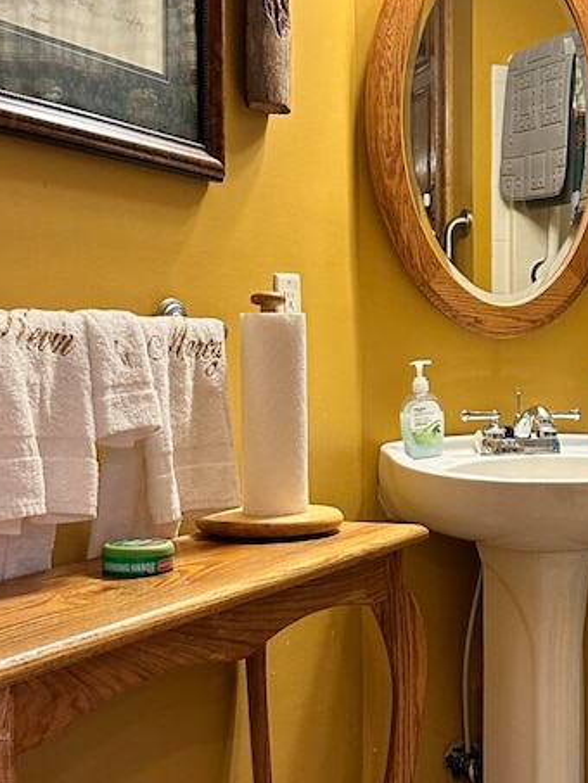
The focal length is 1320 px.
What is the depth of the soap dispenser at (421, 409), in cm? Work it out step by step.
Edge pixels: (422, 359), (421, 459)
Physical size ≈ 16.8 cm
Apparent size = sqrt((422 - 421)^2 + (459 - 359)^2) = 100 px
Depth = focal length * physical size / apparent size = 1320 * 16.8 / 100 = 221.8 cm
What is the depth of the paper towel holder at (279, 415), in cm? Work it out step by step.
Edge pixels: (254, 294), (301, 540)
Physical size ≈ 33.0 cm
Apparent size = sqrt((301 - 254)^2 + (540 - 294)^2) = 250 px
Depth = focal length * physical size / apparent size = 1320 * 33.0 / 250 = 174.2 cm
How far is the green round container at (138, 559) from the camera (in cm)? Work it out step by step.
Edge pixels: (100, 561), (175, 558)
Physical size ≈ 8.3 cm
Apparent size = sqrt((175 - 100)^2 + (561 - 558)^2) = 75 px
Depth = focal length * physical size / apparent size = 1320 * 8.3 / 75 = 146.1 cm
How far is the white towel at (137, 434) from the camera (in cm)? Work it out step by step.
Edge pixels: (129, 313), (134, 539)
Physical size ≈ 27.0 cm
Apparent size = sqrt((134 - 129)^2 + (539 - 313)^2) = 226 px
Depth = focal length * physical size / apparent size = 1320 * 27.0 / 226 = 157.7 cm
